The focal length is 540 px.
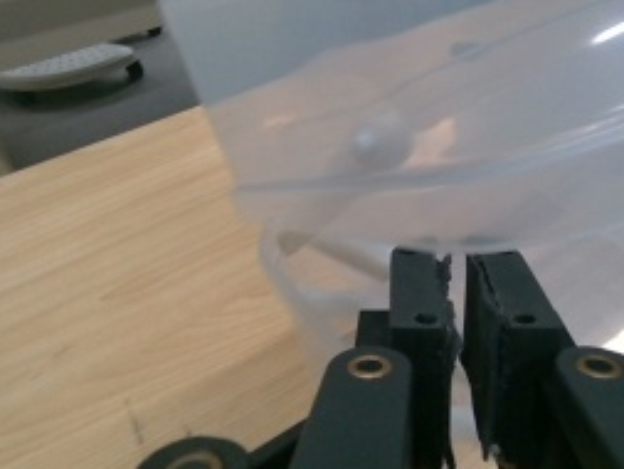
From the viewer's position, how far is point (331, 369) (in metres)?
0.072

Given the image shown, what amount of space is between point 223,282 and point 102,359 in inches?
3.12

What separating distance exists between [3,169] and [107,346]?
4.145 feet

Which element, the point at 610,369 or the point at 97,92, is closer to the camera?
the point at 610,369

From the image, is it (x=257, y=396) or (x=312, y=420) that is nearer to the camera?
(x=312, y=420)

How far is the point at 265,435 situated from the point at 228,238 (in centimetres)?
15.1

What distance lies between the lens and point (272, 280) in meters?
0.334

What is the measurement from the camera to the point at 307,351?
0.983 ft

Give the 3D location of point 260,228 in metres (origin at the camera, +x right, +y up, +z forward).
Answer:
(-0.035, 0.004, 0.384)

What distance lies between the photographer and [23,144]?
5.542 ft

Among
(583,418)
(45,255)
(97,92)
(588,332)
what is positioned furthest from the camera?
(97,92)

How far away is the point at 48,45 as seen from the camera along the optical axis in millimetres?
1326

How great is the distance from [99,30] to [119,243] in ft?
3.737

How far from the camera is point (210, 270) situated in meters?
0.358

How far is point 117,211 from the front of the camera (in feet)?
1.365

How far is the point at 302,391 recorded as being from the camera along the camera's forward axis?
0.283m

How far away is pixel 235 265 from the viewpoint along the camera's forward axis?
14.13 inches

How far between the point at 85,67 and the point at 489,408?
76.69 inches

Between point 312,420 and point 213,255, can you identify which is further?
point 213,255

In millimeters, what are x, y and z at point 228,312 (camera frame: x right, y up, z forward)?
(-49, -47, 331)

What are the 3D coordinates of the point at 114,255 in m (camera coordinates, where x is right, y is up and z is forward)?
(-0.129, -0.014, 0.381)

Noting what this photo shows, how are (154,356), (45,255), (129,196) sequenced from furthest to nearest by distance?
(129,196) → (45,255) → (154,356)
